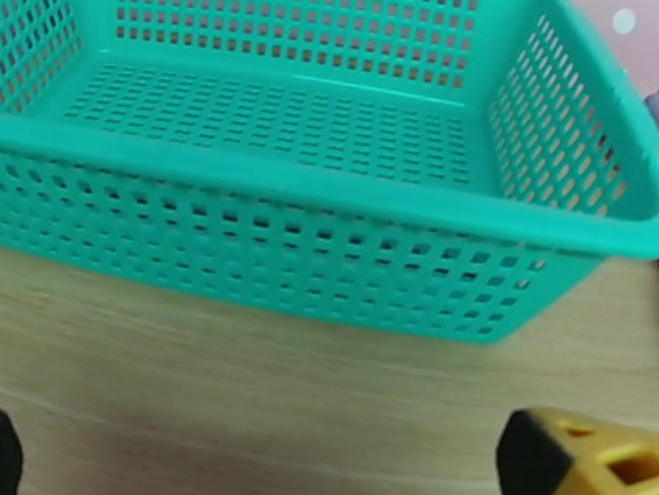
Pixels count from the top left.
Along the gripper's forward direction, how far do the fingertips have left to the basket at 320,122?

Close to 267mm.

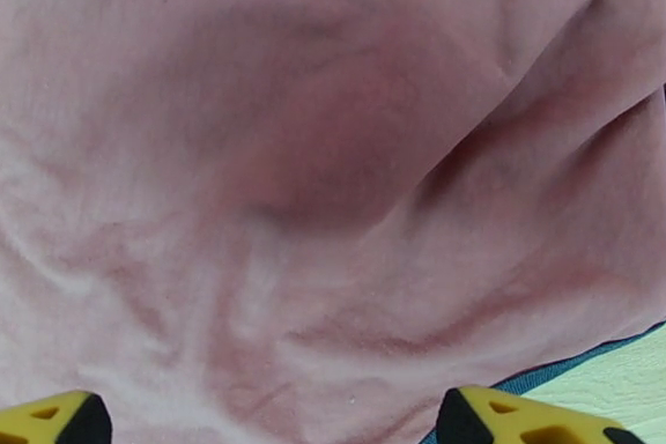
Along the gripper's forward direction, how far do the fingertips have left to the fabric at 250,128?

Close to 109mm.

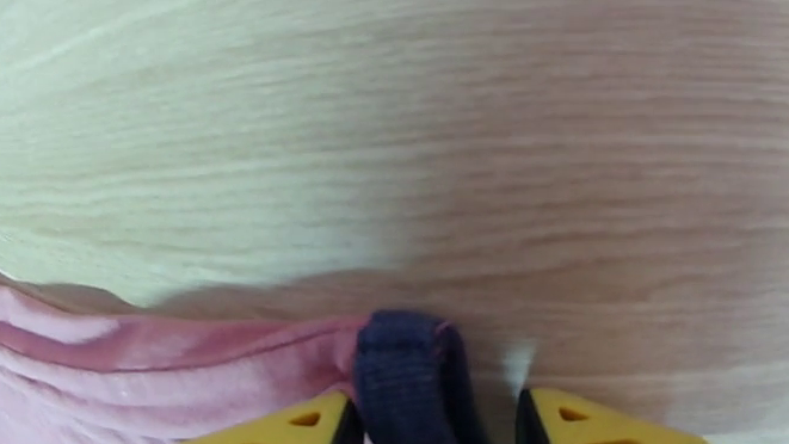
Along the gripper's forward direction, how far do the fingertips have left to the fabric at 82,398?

Close to 28mm.

